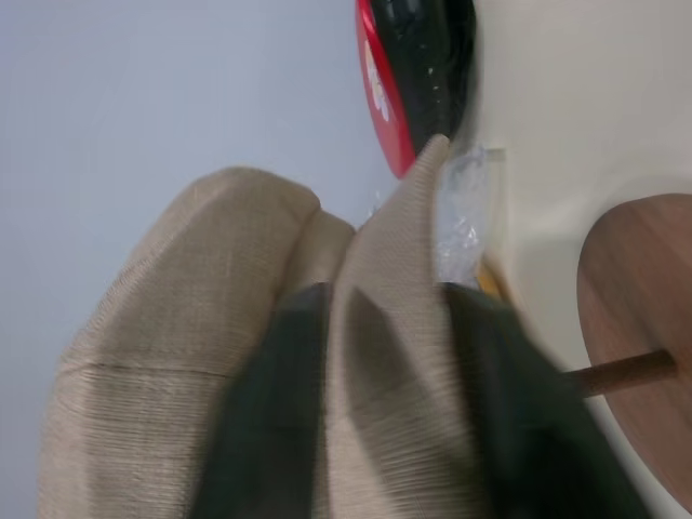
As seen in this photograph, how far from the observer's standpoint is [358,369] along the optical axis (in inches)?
3.49

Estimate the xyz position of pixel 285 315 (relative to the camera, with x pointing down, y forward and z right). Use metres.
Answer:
(0.011, 0.083, -0.012)

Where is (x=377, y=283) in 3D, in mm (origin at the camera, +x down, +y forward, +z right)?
(5, 101, 8)

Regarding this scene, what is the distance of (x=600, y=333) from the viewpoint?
0.235 metres

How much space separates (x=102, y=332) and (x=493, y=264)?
0.377 m

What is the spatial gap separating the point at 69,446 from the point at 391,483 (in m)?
0.072

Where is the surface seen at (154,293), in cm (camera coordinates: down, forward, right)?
(0.8, 11.1, -5.0)

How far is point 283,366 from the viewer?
0.072m

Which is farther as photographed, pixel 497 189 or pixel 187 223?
pixel 497 189

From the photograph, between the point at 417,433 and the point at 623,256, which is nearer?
the point at 417,433

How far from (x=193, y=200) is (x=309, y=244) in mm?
44

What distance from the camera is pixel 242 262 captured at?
0.422 ft

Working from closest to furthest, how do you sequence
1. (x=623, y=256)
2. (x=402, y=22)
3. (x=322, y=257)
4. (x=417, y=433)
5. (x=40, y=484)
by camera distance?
(x=417, y=433) → (x=40, y=484) → (x=322, y=257) → (x=623, y=256) → (x=402, y=22)

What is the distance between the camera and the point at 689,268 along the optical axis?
0.528 ft

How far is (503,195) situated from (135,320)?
338 millimetres

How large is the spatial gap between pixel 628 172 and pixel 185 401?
21.3cm

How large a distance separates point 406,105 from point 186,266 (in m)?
0.300

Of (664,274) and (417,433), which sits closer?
(417,433)

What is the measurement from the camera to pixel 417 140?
15.86 inches

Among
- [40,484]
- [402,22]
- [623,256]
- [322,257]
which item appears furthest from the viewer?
[402,22]

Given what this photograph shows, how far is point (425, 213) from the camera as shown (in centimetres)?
9.9

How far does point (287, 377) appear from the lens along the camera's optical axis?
0.070 metres

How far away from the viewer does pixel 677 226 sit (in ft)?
0.542
